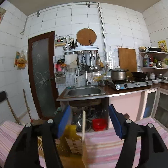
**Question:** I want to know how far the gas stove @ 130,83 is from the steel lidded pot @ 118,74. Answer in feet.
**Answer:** 0.7 feet.

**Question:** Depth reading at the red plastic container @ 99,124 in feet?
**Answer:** 3.5 feet.

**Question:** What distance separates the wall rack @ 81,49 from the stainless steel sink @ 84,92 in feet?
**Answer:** 2.3 feet.

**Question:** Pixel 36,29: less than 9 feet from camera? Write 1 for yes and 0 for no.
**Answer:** 1

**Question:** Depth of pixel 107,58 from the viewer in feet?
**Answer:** 4.4 feet.

